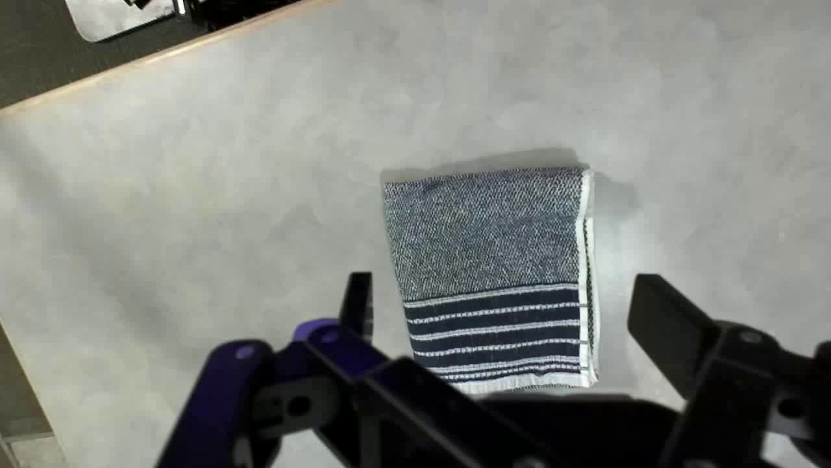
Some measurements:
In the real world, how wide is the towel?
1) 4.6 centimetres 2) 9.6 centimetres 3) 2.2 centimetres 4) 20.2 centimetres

4

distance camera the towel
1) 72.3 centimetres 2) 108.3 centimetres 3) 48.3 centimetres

3

